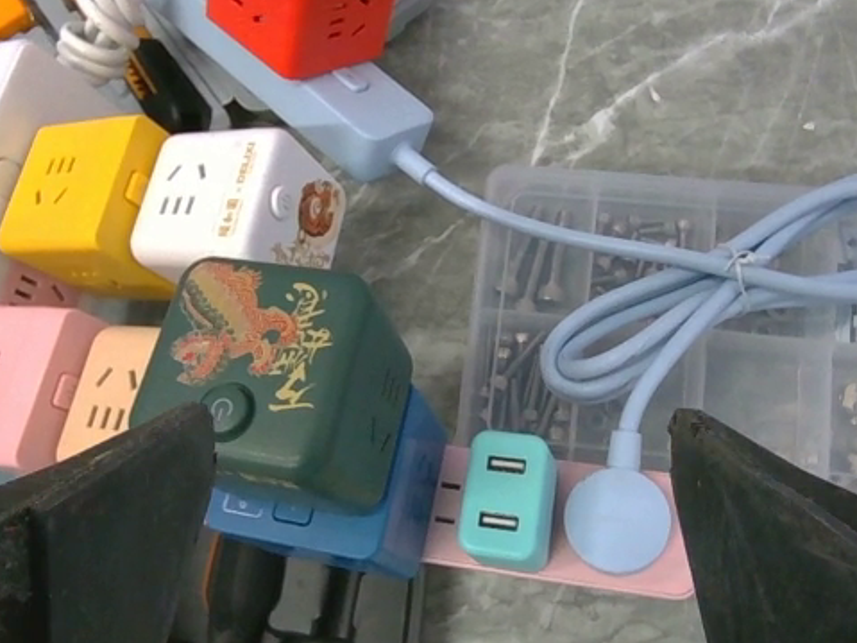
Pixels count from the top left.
If you trim the photo inward from its right edge, which gets cut off first, the green cube seen at (281, 350) or the teal USB adaptor?
Answer:
the teal USB adaptor
Counting everything to the gripper's left as seen by the camera, is the plug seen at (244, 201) one of the things counted?
Answer:
yes
After giving the photo a quarter turn to the left, is the gripper above or below the plug?
Answer:
above
If the teal USB adaptor started tipping sideways toward the green cube seen at (281, 350), which side of the teal USB adaptor, right or left as the camera sees it, would need a brace?
Answer:
left
